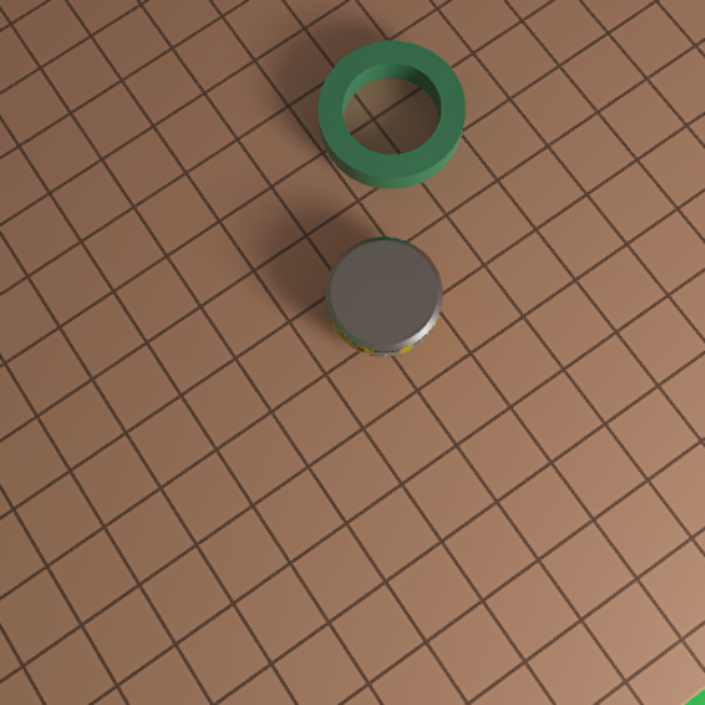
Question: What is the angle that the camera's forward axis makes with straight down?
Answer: 9°.

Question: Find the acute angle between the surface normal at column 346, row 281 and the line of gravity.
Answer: 0°.

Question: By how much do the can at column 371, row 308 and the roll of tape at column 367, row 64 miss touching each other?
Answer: 4.8 cm.

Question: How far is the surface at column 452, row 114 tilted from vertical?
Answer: 90°.

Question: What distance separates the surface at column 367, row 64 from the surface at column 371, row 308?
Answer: 19.7 cm.

